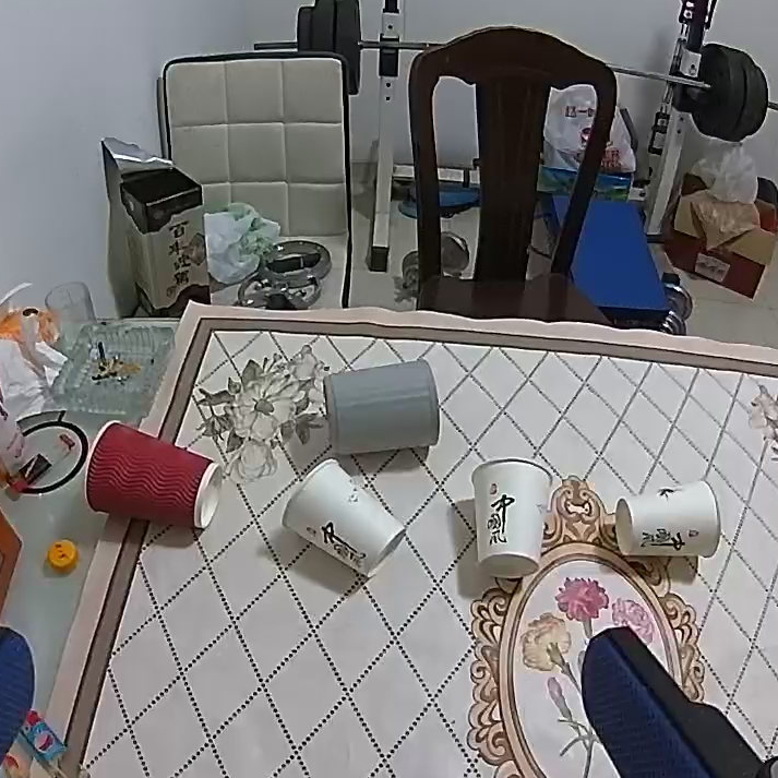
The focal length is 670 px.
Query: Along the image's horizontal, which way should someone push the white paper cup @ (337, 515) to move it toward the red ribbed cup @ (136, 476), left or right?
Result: left
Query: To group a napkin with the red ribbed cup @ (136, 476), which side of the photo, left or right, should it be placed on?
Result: left
